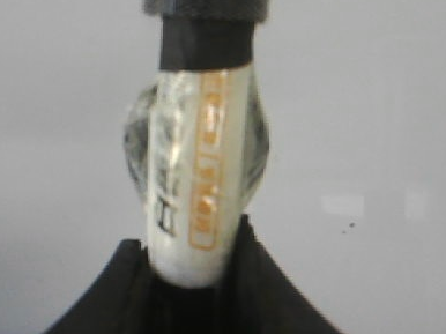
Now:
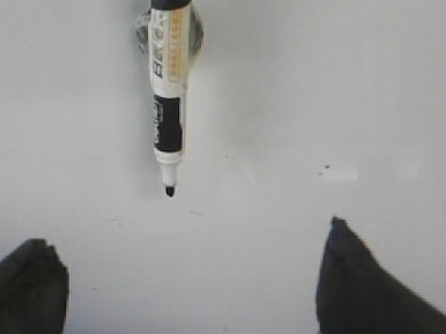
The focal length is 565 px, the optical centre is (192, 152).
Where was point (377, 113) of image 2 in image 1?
[407, 169]
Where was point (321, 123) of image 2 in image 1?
[345, 176]
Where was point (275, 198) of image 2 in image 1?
[289, 256]
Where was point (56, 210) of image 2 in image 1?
[43, 262]
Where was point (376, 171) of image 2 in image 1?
[402, 231]
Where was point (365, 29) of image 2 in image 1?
[399, 76]
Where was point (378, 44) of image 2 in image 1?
[413, 93]
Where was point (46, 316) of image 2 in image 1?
on the gripper
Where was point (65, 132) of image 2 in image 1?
[58, 176]
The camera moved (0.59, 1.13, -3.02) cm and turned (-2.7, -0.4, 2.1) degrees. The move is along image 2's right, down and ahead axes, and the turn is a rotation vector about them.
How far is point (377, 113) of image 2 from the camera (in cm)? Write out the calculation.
Same point in image 1: (407, 169)
Lens distortion: small
Corrected for the turn = (407, 169) rotated by (2.7, 0.4, -2.1) degrees = (412, 134)
Disparity in x = 412 - 377 = 35 px
Pixels from centre = 412 - 192 = 220 px
Depth = (focal length * move right - pixels from centre * move ahead) / disparity = (565 * 0.59 - 220 * (-3.02)) / 35 = (333.35 - (-664.4)) / 35 = 997.75 / 35 = 28.5 cm
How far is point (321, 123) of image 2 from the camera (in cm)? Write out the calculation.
Same point in image 1: (345, 176)
Lens distortion: small
Corrected for the turn = (345, 176) rotated by (2.7, 0.4, -2.1) degrees = (349, 144)
Disparity in x = 349 - 321 = 28 px
Pixels from centre = 349 - 192 = 157 px
Depth = (focal length * move right - pixels from centre * move ahead) / disparity = (565 * 0.59 - 157 * (-3.02)) / 28 = (333.35 - (-474.14)) / 28 = 807.49 / 28 = 28.8 cm
